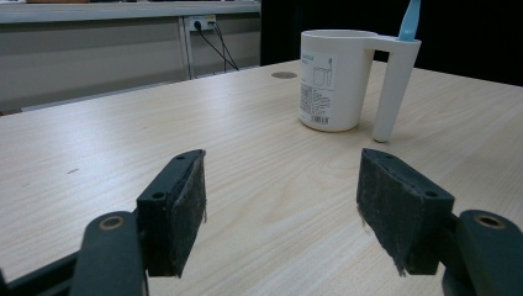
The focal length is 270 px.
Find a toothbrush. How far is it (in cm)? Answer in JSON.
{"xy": [411, 17], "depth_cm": 22.0}
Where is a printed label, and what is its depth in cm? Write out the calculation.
Position in the image: (318, 63)
Edges: (313, 121), (318, 53)
Size in the image = √((318 - 313)² + (121 - 53)²) = 68 px
Actual size ≈ 7.0 cm
Depth = focal length × actual size / size in the image = 270 × 7.0 / 68 = 27.8 cm
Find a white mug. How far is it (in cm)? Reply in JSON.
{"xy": [337, 49], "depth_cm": 24.6}
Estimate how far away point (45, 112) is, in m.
0.349
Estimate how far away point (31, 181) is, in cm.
21.5
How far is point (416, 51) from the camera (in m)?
0.225
